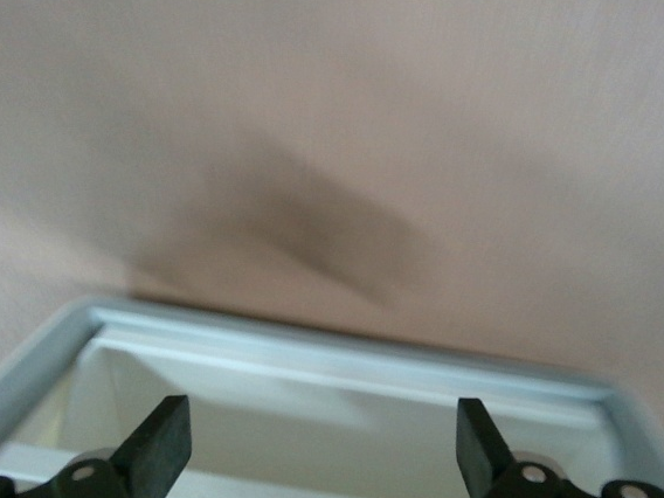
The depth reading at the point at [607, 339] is 211 mm.
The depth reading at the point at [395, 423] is 232 mm.
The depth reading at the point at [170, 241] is 223 mm.
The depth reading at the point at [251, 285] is 228 mm.
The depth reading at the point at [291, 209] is 204 mm.
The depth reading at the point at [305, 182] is 197 mm.
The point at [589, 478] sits 204 mm from the camera.
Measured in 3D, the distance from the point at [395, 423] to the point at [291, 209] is 123 mm.
